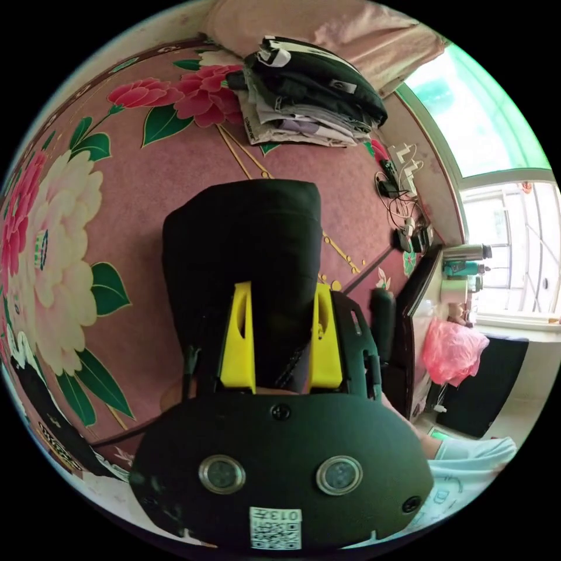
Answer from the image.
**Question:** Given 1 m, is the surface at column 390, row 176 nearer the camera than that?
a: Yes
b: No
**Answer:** a

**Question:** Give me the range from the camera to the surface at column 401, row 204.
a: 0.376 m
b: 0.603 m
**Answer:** b

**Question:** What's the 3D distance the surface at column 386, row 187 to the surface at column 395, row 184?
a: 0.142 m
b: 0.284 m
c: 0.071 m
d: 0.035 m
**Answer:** a

